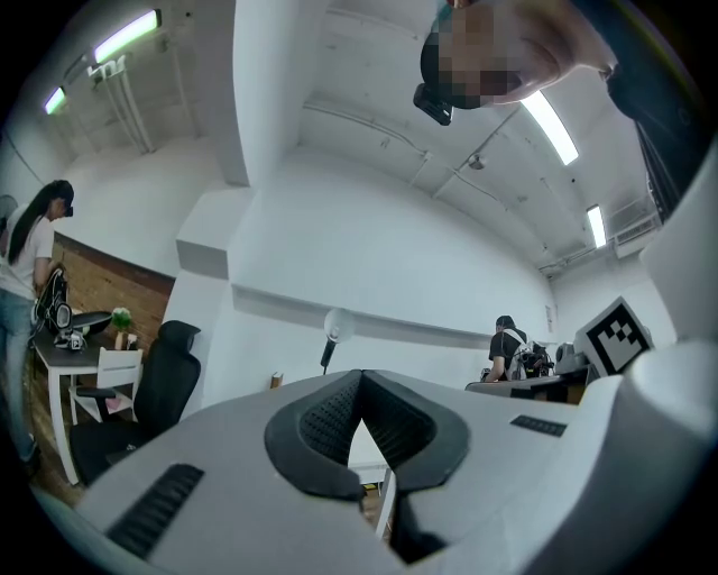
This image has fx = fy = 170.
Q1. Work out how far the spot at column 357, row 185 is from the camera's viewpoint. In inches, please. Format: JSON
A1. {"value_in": 60}

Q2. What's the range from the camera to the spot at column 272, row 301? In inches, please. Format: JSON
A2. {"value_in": 45}

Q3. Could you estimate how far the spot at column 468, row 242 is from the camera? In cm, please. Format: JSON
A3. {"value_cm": 186}

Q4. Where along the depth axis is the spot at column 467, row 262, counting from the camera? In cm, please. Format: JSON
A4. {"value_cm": 173}

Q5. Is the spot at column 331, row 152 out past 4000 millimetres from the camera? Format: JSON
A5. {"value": false}

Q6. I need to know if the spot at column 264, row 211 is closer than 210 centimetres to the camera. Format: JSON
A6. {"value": true}

